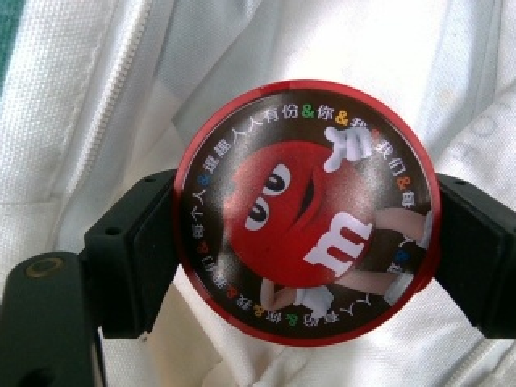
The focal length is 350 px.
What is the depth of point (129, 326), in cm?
6.2
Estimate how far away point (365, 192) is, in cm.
7.4
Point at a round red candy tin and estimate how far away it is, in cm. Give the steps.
Pixel: (308, 197)
Opposite edges: (174, 213), (439, 213)
Span in pixels = 439 - 174 = 265 px
Real span ≈ 5.8 cm
Depth = focal length * real span / span in pixels = 350 * 5.8 / 265 = 7.7 cm
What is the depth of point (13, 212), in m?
0.089
